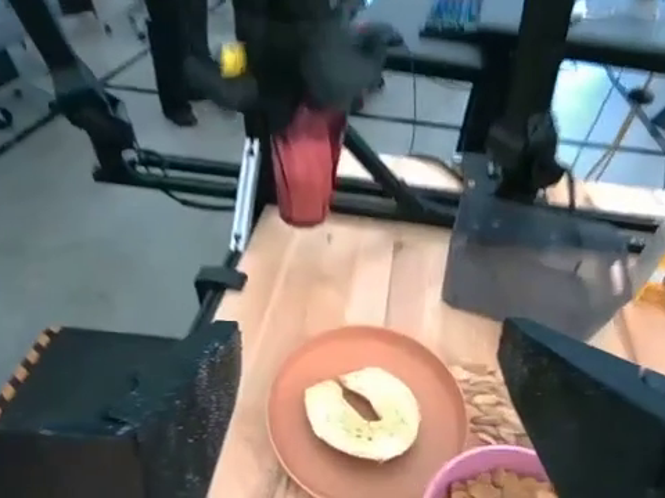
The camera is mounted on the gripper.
Query: Say the depth of point <468, 43>. Report lengths in centimetres.
Result: 102.8 centimeters
Query: Let me know the depth of point <421, 67>. Report lengths in centimetres.
Result: 102.6 centimeters
Query: Point <171, 410> is it farther from camera than point <293, 356>?
Result: no
Query: Please verify whether the lens is less than 100 centimeters from point <495, 349>.
Result: yes
Query: What's the range from the camera to point <352, 459> (centimetres)?
Result: 39.3 centimeters
